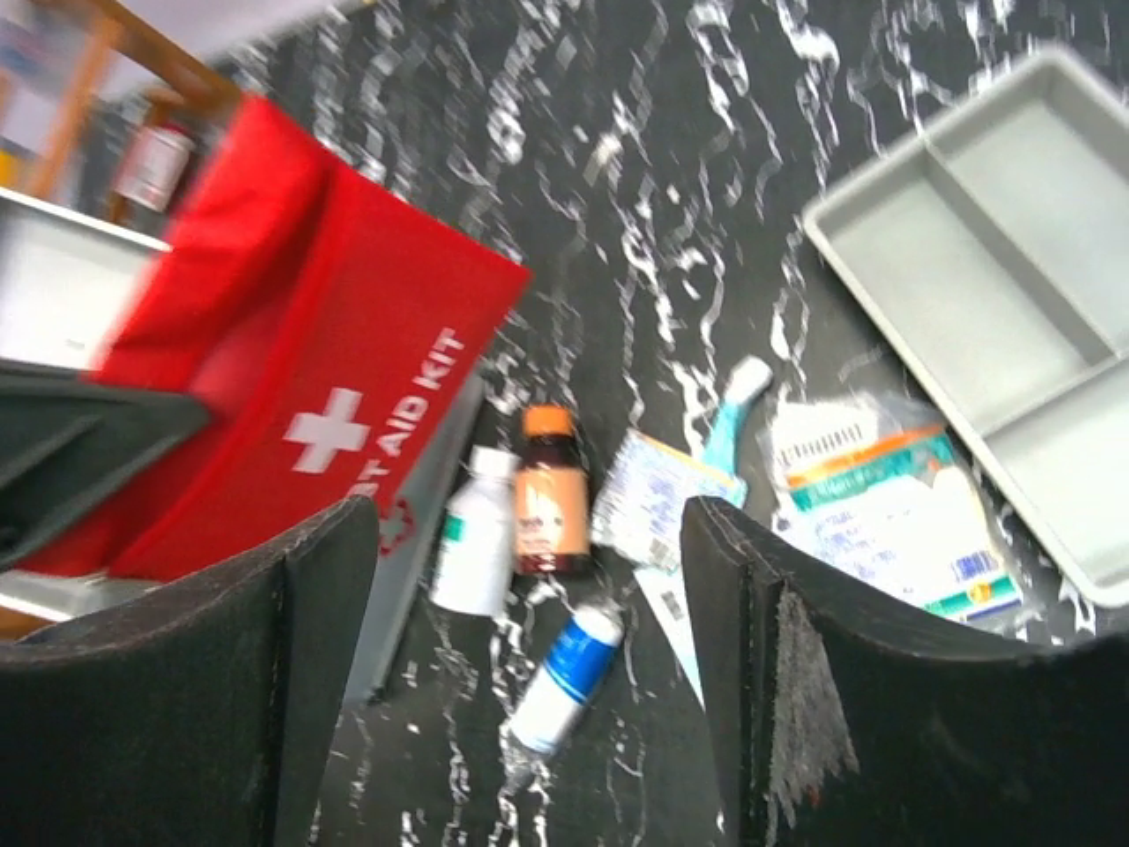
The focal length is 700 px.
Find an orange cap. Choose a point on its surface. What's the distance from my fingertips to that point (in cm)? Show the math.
Where the fingertips would meet: at (527, 508), depth ~ 14.9 cm
Orange cap: at (542, 419), depth ~ 41.9 cm
Forward = object depth - fingertip depth = 41.9 - 14.9 = 27.0 cm
Right of the fingertips ~ -0.6 cm
Down from the fingertips ~ -2.3 cm
Total distance = sqrt(forward**2 + right**2 + down**2) = sqrt(27.0**2 + (-0.6)**2 + (-2.3)**2) = 27.1 cm
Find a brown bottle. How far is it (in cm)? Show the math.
Pixel: (551, 484)
Edge pixels: (547, 406), (553, 572)
Apparent size = sqrt((553 - 547)**2 + (572 - 406)**2) = 166 px
Actual size ~ 9.9 cm
Distance from the camera = focal length * actual size / apparent size = 700 * 9.9 / 166 = 41.7 cm
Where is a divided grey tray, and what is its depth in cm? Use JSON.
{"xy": [978, 239], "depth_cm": 36.2}
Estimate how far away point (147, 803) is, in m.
0.065
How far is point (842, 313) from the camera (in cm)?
39.0
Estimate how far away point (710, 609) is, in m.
0.122
